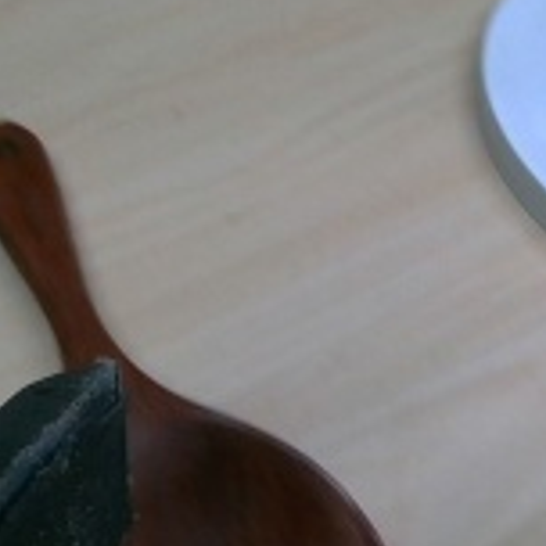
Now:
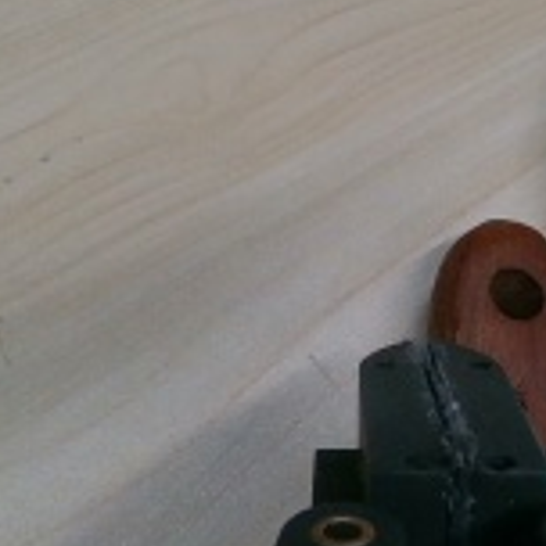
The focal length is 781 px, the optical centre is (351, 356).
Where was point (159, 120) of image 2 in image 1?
[257, 36]
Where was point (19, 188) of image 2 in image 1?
[186, 63]
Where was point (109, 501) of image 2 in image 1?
[224, 177]
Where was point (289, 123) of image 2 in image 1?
[324, 37]
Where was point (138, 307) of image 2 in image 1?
[241, 109]
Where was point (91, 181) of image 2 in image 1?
[221, 60]
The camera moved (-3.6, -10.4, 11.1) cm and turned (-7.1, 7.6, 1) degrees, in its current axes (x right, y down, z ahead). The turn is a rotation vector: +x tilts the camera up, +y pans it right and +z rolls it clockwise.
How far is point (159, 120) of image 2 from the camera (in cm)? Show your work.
Same point in image 1: (257, 36)
Lens distortion: small
With the camera's turn undone = (257, 36) rotated by (7.1, -7.6, -1) degrees = (133, -92)
Disparity in y = -92 − 120 = -212 px
Pixels from centre = -92 − 356 = -448 px
Depth = (focal length × move down − pixels from centre × move ahead) ÷ disparity = (781 × (-10.4) − (-448) × 11.1) ÷ (-212) = (-8122.4 − (-4972.8)) ÷ (-212) = -3149.6 ÷ (-212) = 14.9 cm
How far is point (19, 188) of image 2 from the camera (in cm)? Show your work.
Same point in image 1: (186, 63)
Lens distortion: small
With the camera's turn undone = (186, 63) rotated by (7.1, -7.6, -1) degrees = (54, -64)
Disparity in y = -64 − 188 = -252 px
Pixels from centre = -64 − 356 = -420 px
Depth = (focal length × move down − pixels from centre × move ahead) ÷ disparity = (781 × (-10.4) − (-420) × 11.1) ÷ (-252) = (-8122.4 − (-4662)) ÷ (-252) = -3460.4 ÷ (-252) = 13.7 cm
